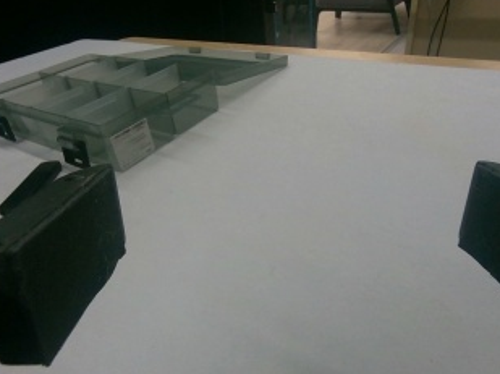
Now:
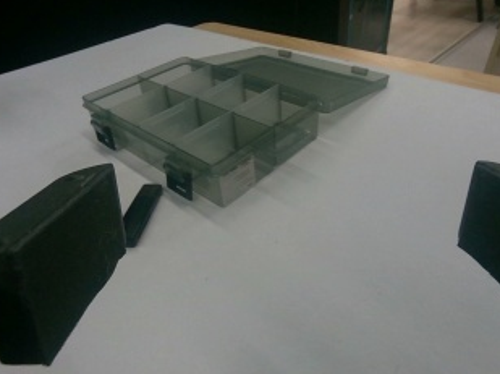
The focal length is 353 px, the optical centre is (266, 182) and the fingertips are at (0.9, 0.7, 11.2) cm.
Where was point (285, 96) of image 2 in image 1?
[187, 78]
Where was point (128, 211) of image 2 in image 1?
[21, 185]
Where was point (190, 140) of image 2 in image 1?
[84, 113]
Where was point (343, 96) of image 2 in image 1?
[241, 72]
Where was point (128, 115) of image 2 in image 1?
[23, 101]
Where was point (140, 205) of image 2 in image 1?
[35, 179]
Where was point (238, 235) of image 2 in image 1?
[134, 191]
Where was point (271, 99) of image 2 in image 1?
[170, 78]
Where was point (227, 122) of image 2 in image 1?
[124, 97]
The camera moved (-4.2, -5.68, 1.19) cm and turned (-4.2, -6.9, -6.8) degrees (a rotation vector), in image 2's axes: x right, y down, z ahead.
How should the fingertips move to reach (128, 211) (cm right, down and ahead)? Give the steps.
Match in image 1: (21, 185)
Lens distortion: small
Corrected for the turn = (21, 185) rotated by (4.2, 6.9, 6.8) degrees = (81, 135)
Parallax in y = 135 - 211 = -76 px
Pixels from centre = 135 - 182 = -47 px
Depth = (focal length × move down - pixels from centre × move ahead) / parallax = (353 × (-5.68) - (-47) × 1.19) / (-76) = (-2005.04 - (-55.93)) / (-76) = -1949.11 / (-76) = 25.6 cm
Right of the camera = (x - centre x) × depth / focal length = (128 - 266) × 25.6 / 353 = -10.0 cm
Down from the camera = (y - centre y) × depth / focal length = (211 - 182) × 25.6 / 353 = 2.1 cm
Offset = (right, down, depth) - fingertips = (-10.0, 2.1, 25.6) - (0.9, 0.7, 11.2) = (-10.9, 1.4, 14.4) cm
Is that point where the fingertips would close? no
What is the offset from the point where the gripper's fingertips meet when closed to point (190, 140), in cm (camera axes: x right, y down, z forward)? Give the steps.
Match in image 1: (84, 113)
Lens distortion: small
Corrected for the turn = (84, 113) rotated by (4.2, 6.9, 6.8) degrees = (142, 72)
Parallax in y = 72 - 140 = -68 px
Pixels from centre = 72 - 182 = -110 px
Depth = (focal length × move down - pixels from centre × move ahead) / parallax = (353 × (-5.68) - (-110) × 1.19) / (-68) = (-2005.04 - (-130.9)) / (-68) = -1874.14 / (-68) = 27.6 cm
Right of the camera = (x - centre x) × depth / focal length = (190 - 266) × 27.6 / 353 = -5.9 cm
Down from the camera = (y - centre y) × depth / focal length = (140 - 182) × 27.6 / 353 = -3.3 cm
Offset = (right, down, depth) - fingertips = (-5.9, -3.3, 27.6) - (0.9, 0.7, 11.2) = (-6.8, -4.0, 16.4) cm
Is that point where the fingertips would close? no
